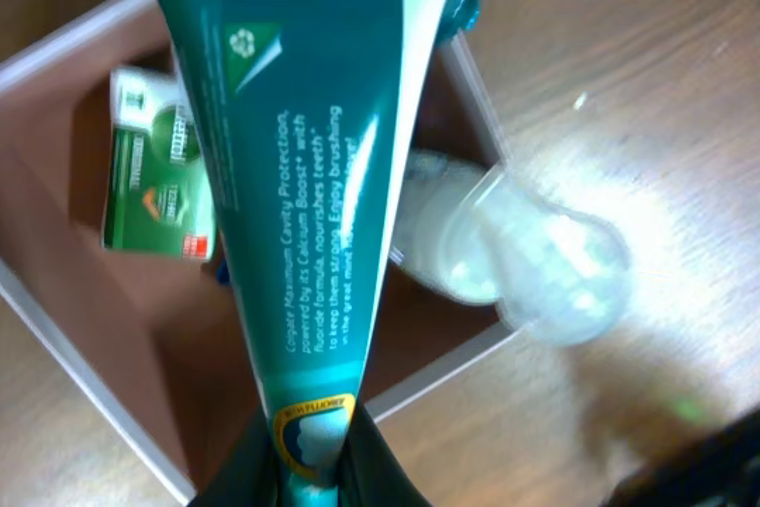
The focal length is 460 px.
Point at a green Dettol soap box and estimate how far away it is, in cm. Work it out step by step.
Location: (161, 213)
Edges: (158, 253), (166, 76)
Size in the image = √((166 − 158)² + (253 − 76)²) = 177 px
Actual size ≈ 8.5 cm
Depth = focal length × actual size / size in the image = 460 × 8.5 / 177 = 22.1 cm
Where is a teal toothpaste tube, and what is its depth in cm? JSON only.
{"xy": [304, 69], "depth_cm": 5.1}
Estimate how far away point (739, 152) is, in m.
0.305
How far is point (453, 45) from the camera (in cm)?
17.4
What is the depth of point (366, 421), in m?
0.079
